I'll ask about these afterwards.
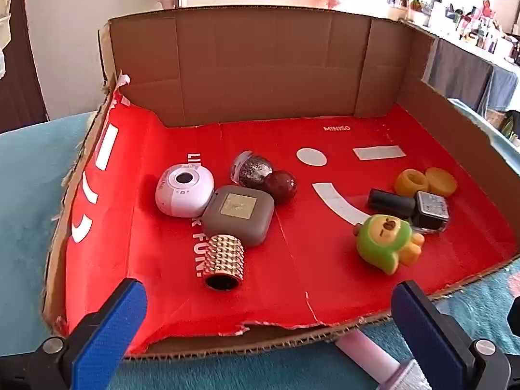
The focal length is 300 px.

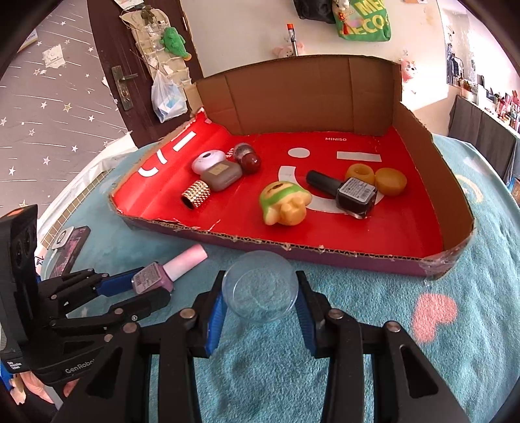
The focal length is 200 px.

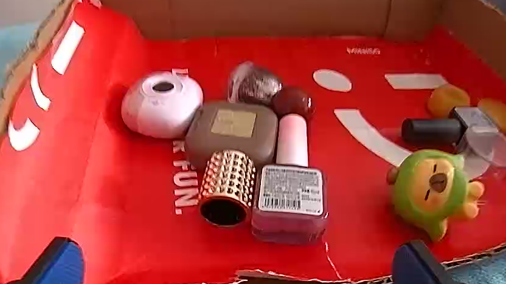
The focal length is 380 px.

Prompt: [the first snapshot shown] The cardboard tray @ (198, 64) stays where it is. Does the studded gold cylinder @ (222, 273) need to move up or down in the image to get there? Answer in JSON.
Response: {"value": "up"}

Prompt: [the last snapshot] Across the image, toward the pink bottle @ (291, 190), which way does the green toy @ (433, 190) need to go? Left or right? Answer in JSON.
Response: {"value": "left"}

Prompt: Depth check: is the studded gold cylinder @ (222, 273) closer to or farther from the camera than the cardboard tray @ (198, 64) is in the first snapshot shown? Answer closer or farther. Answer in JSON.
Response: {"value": "closer"}

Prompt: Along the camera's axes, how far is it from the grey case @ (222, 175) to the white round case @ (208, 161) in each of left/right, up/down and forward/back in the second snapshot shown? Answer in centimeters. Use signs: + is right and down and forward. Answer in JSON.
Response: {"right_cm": -2.9, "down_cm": -3.1, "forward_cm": 3.2}

